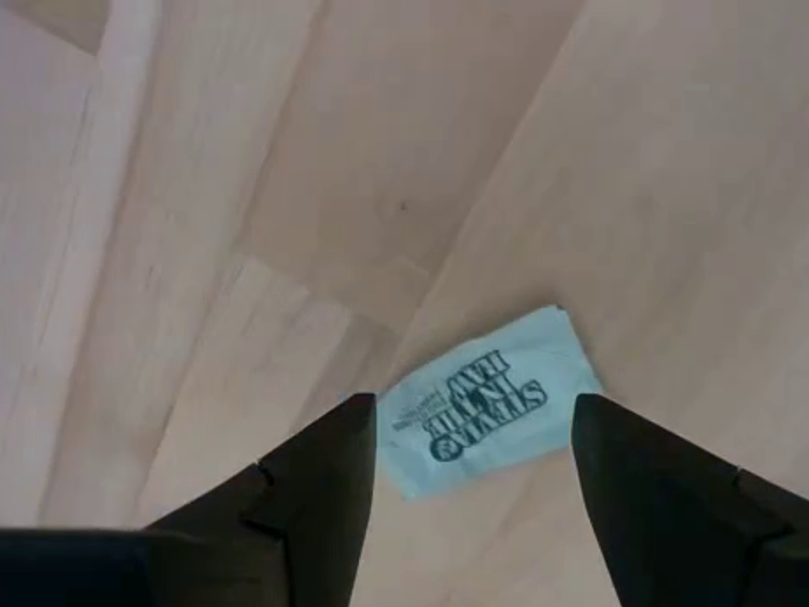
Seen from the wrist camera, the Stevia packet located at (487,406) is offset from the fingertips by 10 mm to the right.
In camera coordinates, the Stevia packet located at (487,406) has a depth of 141 mm.
